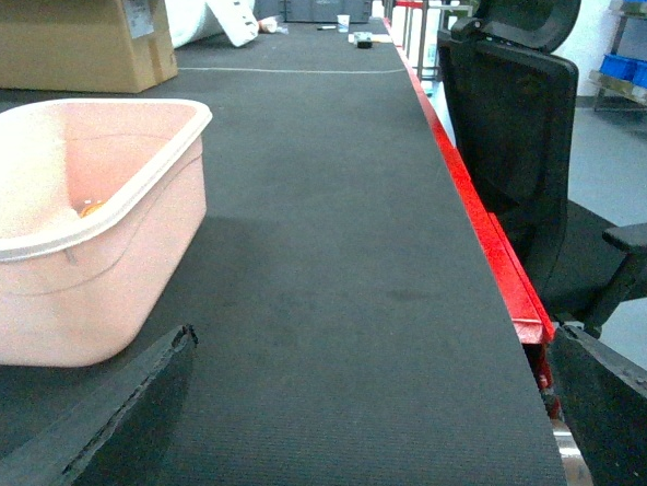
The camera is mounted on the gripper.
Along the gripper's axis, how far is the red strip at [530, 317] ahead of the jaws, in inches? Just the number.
10.2
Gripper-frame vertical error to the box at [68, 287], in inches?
down: 4.2
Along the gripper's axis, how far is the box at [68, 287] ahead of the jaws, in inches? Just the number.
6.4
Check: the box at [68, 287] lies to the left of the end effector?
yes
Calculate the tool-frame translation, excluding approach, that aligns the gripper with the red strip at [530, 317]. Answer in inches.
right: 7.3, down: 8.4
